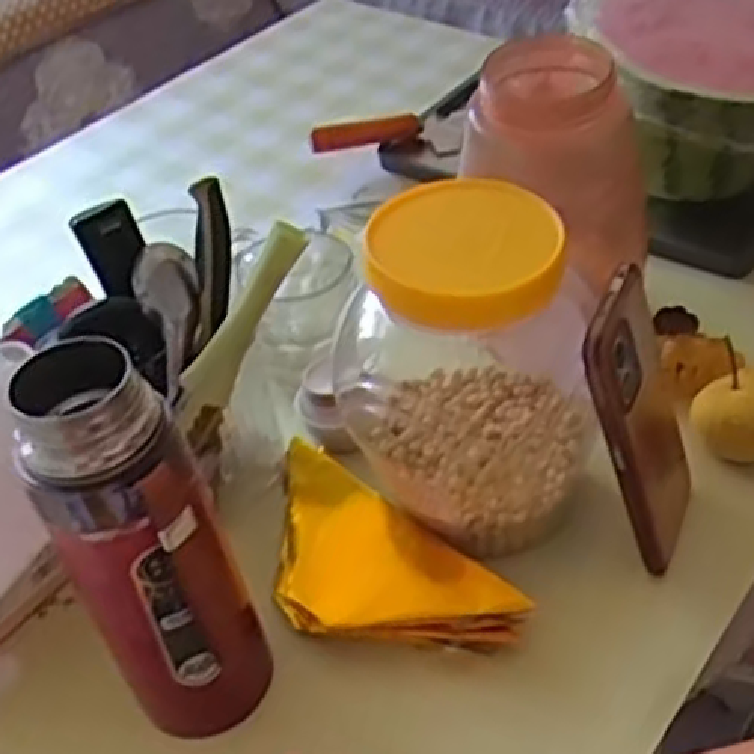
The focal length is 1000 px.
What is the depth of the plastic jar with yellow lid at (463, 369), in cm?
54.0
